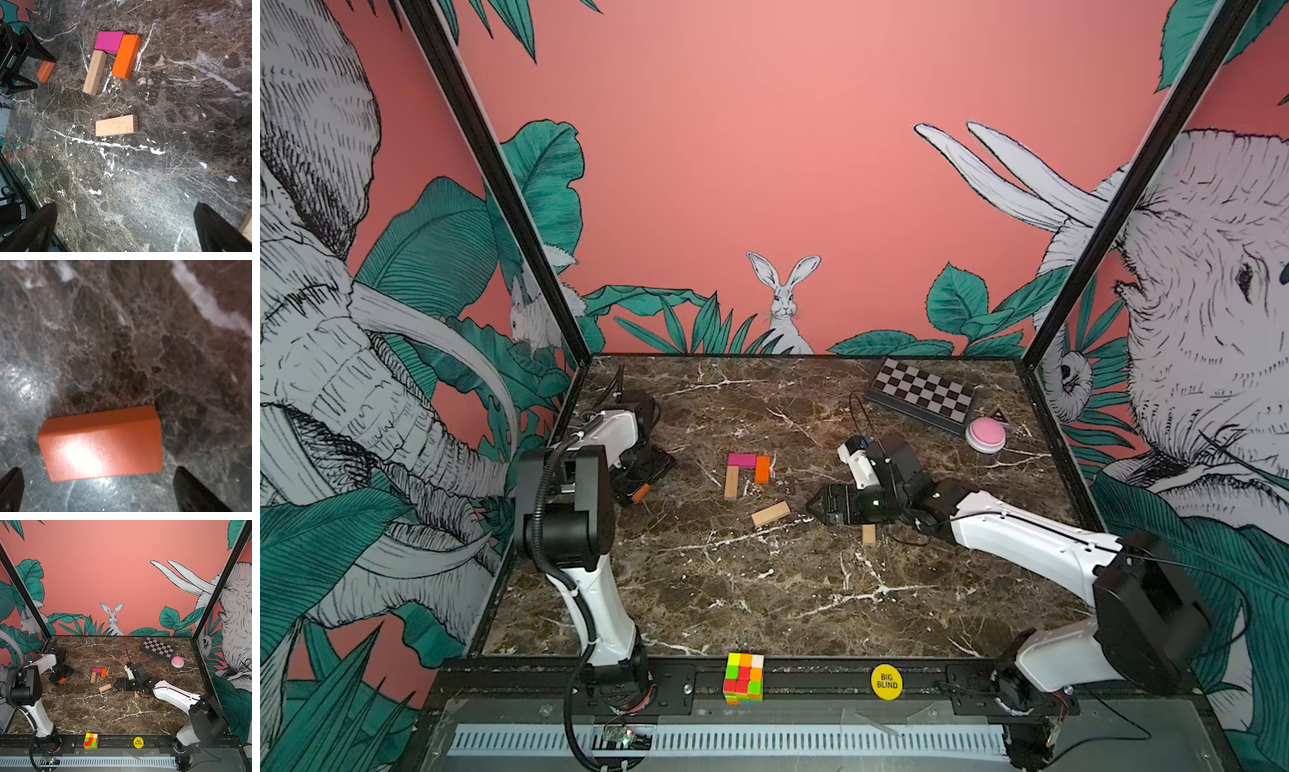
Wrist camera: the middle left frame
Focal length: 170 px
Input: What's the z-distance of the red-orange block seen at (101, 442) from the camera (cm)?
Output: 8.3 cm
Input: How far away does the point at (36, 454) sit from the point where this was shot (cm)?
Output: 10.0 cm
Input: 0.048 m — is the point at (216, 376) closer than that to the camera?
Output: No
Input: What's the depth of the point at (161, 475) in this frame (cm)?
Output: 11.4 cm
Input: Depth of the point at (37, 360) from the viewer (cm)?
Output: 8.1 cm
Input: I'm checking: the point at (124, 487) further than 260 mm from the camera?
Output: No
